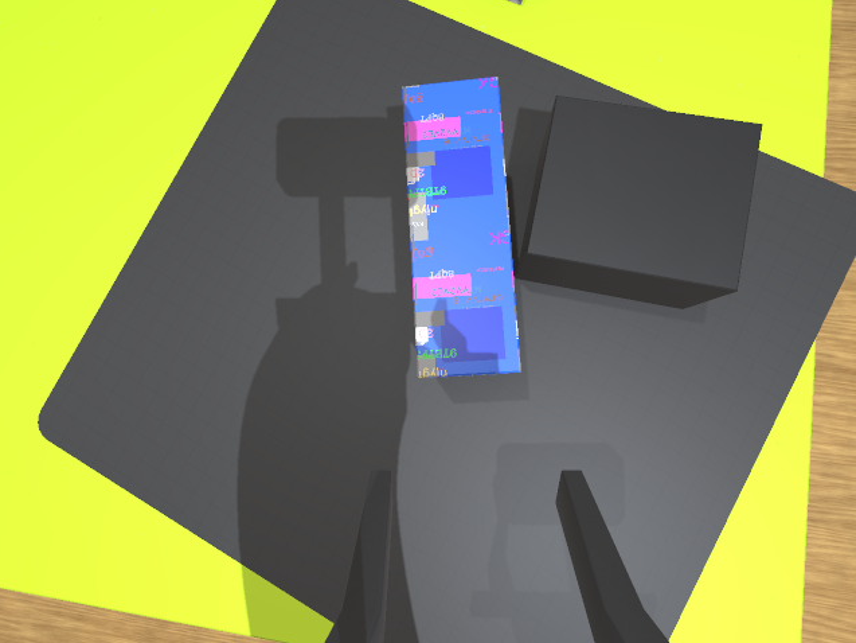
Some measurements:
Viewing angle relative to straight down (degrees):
8
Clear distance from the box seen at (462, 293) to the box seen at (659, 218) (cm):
1
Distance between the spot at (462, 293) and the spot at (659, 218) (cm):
12
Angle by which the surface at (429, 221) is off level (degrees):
0
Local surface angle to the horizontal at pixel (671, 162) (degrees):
0
